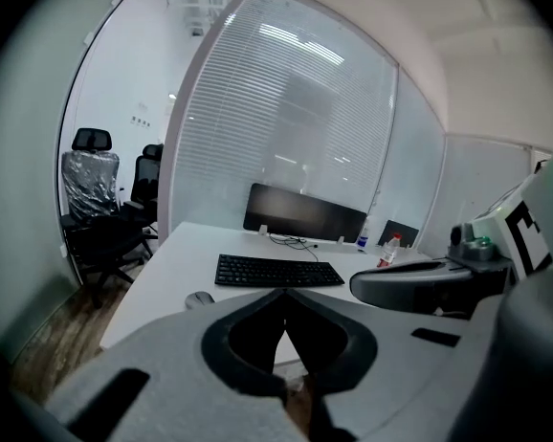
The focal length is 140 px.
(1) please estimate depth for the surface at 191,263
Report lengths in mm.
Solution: 405 millimeters
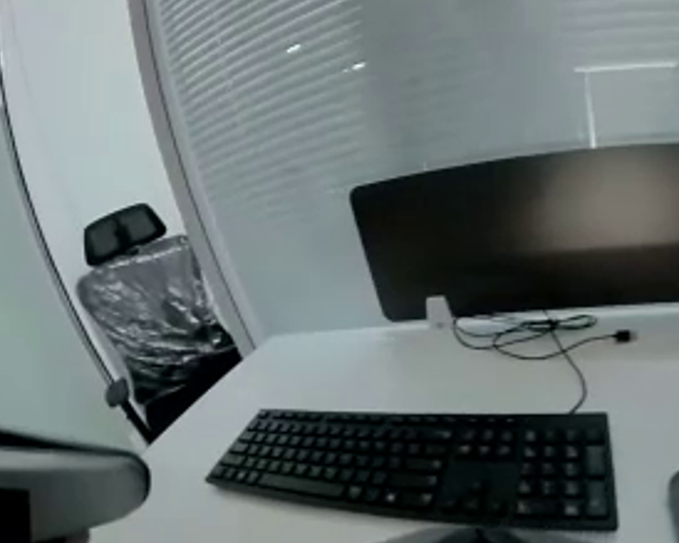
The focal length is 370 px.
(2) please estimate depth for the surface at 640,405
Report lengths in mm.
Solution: 279 millimeters
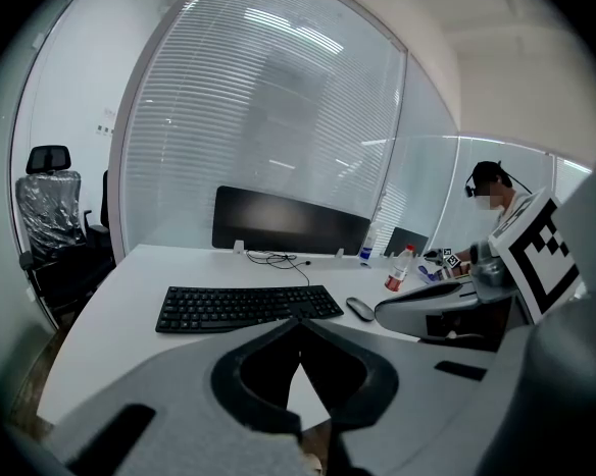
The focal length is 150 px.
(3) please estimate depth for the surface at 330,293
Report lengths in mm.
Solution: 495 millimeters
